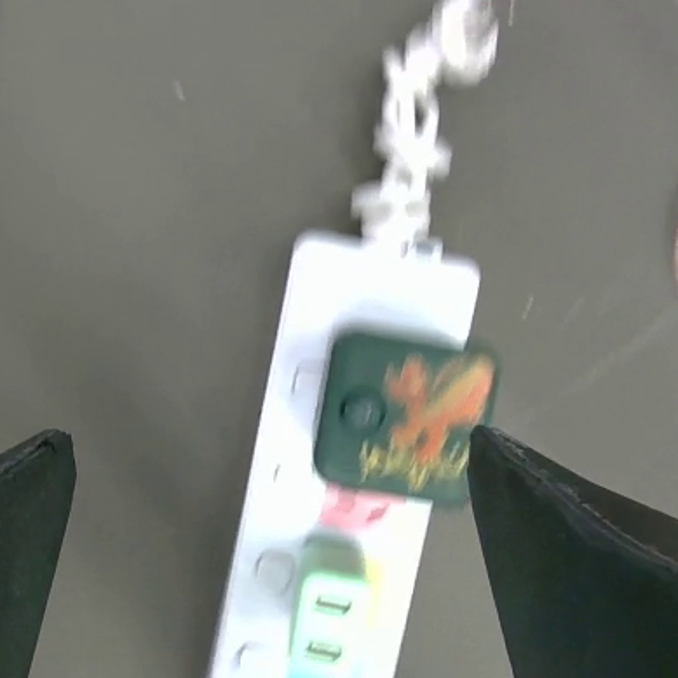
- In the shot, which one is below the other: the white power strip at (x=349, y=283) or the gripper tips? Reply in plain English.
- The gripper tips appear below the white power strip at (x=349, y=283) in the shot.
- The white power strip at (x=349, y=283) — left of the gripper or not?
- No.
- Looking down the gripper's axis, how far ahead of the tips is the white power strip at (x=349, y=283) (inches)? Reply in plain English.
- The white power strip at (x=349, y=283) is 5.1 inches ahead.
